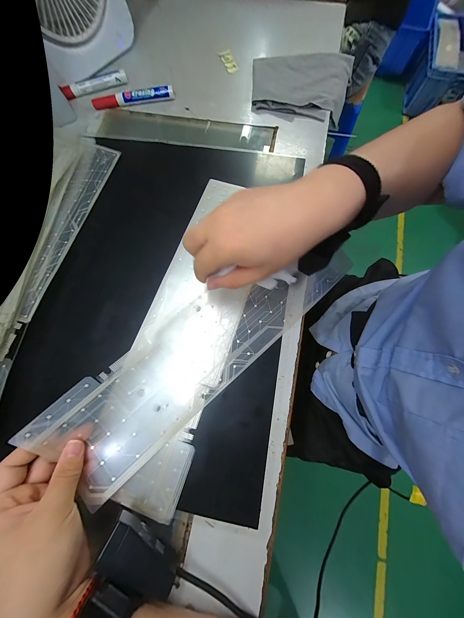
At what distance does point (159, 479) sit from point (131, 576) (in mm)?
64

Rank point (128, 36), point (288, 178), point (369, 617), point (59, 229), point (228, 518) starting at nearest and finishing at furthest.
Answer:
1. point (228, 518)
2. point (59, 229)
3. point (288, 178)
4. point (128, 36)
5. point (369, 617)

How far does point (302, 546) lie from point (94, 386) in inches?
50.11

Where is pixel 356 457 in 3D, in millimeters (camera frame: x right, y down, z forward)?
(237, 284, 382)

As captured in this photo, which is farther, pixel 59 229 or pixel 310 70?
pixel 310 70

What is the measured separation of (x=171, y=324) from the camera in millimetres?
252

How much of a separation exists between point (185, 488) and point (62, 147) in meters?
0.47

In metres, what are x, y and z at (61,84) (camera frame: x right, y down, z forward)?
(-0.297, -0.393, 0.349)

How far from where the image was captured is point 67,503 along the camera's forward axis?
175 millimetres

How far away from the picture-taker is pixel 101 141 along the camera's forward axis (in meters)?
0.33

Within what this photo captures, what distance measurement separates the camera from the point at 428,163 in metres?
0.21

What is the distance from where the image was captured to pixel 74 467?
194 millimetres

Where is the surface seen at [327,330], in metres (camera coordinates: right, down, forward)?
(0.204, 0.046, 0.426)

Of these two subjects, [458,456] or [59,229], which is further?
[59,229]

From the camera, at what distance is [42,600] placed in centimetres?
14.2

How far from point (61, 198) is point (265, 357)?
13.97 inches

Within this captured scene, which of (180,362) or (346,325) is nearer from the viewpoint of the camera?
(180,362)

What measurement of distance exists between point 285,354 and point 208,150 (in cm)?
34.1

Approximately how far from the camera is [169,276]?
0.873 feet

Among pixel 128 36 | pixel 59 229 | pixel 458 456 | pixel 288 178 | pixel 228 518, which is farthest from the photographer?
pixel 128 36

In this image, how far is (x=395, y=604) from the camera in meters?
0.77

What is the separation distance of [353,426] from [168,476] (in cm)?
33.7

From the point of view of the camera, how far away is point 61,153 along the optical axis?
0.929 feet
